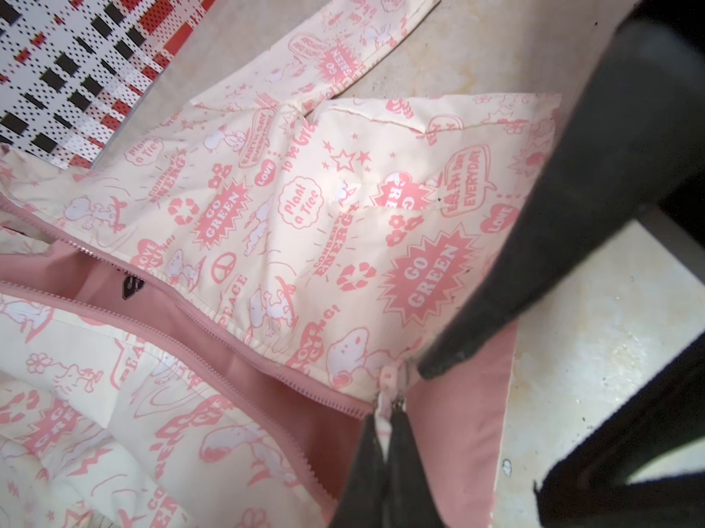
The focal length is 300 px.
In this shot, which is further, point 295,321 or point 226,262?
point 226,262

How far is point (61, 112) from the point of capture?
49.5cm

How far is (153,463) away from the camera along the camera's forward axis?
0.198m

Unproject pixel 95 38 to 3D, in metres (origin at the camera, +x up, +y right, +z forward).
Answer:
(0.331, -0.397, 0.507)

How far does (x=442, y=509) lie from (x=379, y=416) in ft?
0.430

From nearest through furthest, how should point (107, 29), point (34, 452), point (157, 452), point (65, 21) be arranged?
point (157, 452) < point (34, 452) < point (65, 21) < point (107, 29)

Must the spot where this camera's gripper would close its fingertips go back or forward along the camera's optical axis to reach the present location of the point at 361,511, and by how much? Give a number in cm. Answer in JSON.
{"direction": "back", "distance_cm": 3.5}

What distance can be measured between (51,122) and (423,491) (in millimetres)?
671

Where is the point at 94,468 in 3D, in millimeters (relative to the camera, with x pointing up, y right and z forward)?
(-144, -192, 246)

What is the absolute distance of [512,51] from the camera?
11.38 inches

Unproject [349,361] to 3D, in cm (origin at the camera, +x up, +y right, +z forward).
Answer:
(-6.8, -0.1, 22.2)

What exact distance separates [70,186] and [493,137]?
427mm

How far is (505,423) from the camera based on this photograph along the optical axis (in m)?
0.178

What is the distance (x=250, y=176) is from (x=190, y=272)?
0.110 metres

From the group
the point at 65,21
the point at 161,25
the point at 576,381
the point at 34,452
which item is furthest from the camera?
the point at 161,25

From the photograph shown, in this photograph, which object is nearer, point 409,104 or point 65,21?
point 409,104

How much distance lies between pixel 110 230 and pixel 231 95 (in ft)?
0.675

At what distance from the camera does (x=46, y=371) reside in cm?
24.6

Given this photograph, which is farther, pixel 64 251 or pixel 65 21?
pixel 65 21

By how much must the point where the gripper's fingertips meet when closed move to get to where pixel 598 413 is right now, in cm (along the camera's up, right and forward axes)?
(-3.5, 13.7, 6.8)

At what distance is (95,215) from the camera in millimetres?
332

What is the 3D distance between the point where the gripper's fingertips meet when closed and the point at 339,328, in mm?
142

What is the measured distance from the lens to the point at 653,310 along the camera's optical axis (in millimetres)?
170

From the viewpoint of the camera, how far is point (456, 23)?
334 millimetres

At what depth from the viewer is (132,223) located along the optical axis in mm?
338

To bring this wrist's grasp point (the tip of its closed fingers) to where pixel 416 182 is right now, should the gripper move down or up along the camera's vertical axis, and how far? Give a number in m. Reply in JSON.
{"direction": "up", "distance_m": 0.117}

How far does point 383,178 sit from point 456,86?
0.418 ft
